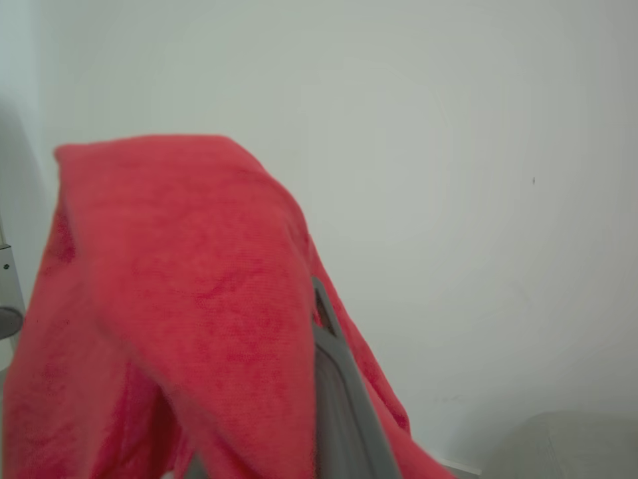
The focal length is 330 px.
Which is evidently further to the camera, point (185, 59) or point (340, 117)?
point (185, 59)

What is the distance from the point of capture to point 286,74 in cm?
54.1

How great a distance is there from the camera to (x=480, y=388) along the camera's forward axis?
21.76 inches

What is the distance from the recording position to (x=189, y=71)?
23.48 inches

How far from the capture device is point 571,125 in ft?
1.428

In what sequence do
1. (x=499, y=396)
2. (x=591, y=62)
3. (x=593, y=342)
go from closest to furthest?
1. (x=591, y=62)
2. (x=593, y=342)
3. (x=499, y=396)

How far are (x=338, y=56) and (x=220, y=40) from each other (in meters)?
0.215

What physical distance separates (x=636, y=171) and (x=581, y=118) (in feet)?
0.323

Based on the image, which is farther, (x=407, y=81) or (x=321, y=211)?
(x=321, y=211)

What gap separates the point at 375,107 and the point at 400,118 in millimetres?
41

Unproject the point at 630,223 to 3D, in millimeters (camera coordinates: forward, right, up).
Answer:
(436, 412, 21)

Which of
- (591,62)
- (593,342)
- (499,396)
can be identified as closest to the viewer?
(591,62)

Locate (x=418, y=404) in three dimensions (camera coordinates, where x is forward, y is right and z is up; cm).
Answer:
(59.8, 18.7, -31.3)

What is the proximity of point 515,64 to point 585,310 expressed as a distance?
1.179ft

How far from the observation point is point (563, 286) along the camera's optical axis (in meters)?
0.479

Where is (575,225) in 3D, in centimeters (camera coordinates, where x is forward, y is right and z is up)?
(45.8, 35.3, 2.0)

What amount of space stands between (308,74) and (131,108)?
1.285 feet

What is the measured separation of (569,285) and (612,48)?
1.004ft

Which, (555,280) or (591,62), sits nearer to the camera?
(591,62)

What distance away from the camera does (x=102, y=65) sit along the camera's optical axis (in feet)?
2.152

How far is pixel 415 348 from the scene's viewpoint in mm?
576

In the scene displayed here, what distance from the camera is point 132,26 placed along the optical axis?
0.610m

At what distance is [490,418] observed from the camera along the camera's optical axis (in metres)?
0.559
